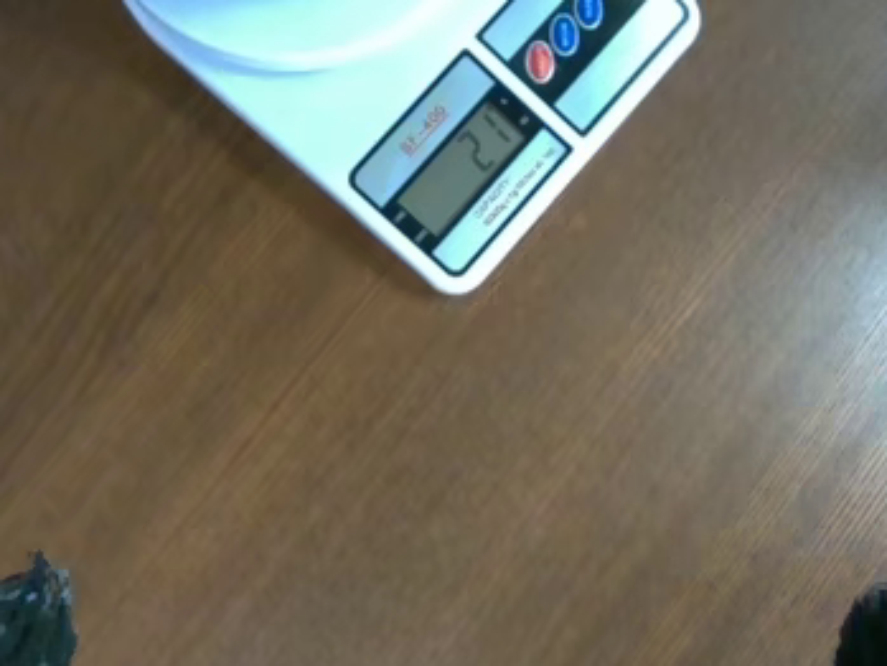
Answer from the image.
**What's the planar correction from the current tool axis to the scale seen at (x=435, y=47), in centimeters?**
It's 1.2 centimeters to the left and 3.4 centimeters up in the gripper's frame.

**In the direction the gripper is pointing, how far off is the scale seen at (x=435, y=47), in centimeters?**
Something like 25.3 centimeters.

